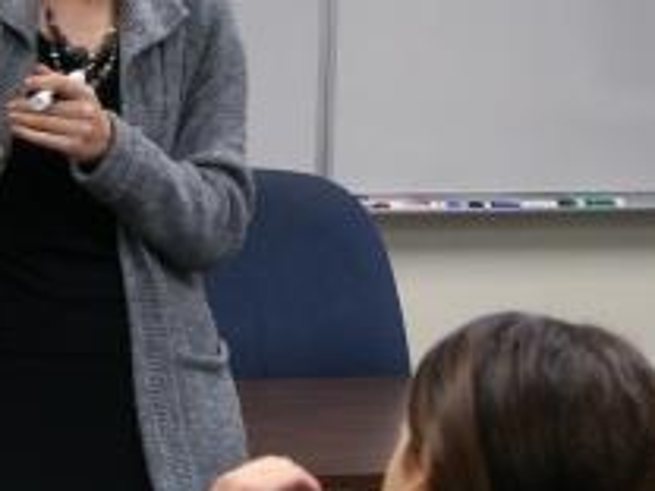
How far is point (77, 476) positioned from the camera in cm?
303

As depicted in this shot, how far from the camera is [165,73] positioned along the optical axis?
3102 mm

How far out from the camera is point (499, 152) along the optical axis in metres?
5.00

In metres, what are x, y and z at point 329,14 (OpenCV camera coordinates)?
(0.00, -0.38, 4.83)

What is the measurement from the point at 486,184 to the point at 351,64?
33 cm

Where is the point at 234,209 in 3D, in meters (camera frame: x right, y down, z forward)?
(-0.10, -0.04, 3.11)

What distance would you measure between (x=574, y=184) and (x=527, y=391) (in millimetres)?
3091

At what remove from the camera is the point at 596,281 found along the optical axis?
16.9ft

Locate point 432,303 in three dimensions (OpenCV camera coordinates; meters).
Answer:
(0.18, 0.10, 5.04)

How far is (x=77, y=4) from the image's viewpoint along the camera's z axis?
3.09 m

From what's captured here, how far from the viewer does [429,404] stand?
6.69ft

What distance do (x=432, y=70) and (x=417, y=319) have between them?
17.0 inches

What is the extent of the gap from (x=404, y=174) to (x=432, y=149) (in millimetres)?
67

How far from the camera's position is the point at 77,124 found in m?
2.87

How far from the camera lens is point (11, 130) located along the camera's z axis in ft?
9.70

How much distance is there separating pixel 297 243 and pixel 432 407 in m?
2.04

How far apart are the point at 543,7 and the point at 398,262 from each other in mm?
501

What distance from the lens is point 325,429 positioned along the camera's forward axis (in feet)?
11.7
